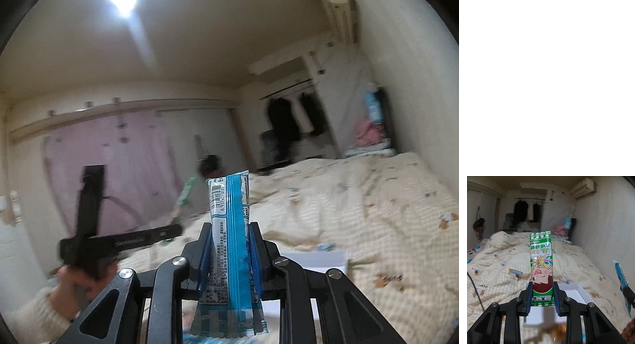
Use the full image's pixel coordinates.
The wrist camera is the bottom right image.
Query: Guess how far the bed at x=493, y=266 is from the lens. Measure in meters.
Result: Roughly 0.44 m from the viewpoint.
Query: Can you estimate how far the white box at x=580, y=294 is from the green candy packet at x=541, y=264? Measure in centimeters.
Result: They're about 32 cm apart.
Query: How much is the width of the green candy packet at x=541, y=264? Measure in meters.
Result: I'd say 0.03 m.
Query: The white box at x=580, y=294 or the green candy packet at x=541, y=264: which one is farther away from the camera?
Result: Looks like the white box.
